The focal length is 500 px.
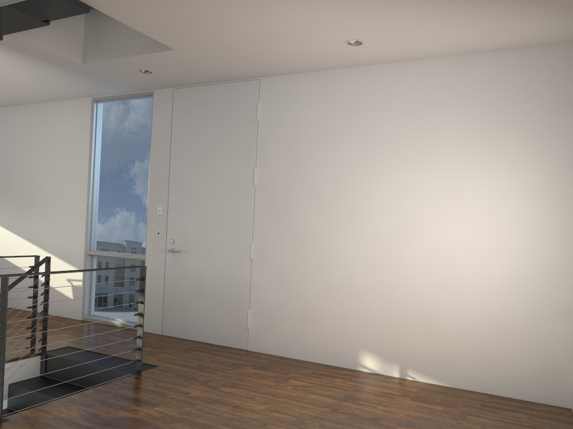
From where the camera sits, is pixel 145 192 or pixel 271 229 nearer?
pixel 271 229

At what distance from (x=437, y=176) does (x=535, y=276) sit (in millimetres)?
869

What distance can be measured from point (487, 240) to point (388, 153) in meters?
0.89

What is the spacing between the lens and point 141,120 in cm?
465

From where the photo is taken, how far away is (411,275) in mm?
3402

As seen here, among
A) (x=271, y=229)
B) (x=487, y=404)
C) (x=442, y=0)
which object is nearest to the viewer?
(x=442, y=0)

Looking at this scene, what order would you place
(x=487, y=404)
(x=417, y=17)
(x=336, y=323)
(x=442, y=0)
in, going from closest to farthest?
(x=442, y=0) → (x=417, y=17) → (x=487, y=404) → (x=336, y=323)

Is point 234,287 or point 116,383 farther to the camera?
point 234,287

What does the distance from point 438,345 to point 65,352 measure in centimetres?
269

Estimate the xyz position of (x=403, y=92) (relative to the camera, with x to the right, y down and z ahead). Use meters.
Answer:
(0.81, -0.94, 3.46)

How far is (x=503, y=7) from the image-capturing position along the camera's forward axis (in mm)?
2583

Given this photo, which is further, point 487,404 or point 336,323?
point 336,323

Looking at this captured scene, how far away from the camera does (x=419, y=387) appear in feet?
10.5

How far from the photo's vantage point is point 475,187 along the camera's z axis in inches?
127

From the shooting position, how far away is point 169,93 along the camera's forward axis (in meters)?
4.42

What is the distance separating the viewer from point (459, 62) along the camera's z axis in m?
3.29

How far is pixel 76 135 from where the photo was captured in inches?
195

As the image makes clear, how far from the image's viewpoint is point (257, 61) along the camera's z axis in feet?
11.8

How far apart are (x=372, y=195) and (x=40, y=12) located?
2.31 metres

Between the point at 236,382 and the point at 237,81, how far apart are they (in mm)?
2386

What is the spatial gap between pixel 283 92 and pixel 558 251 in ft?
7.35

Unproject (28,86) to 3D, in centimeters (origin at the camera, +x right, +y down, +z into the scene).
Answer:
(-239, -131, 460)

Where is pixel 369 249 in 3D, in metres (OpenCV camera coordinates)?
(0.59, 0.16, 3.54)
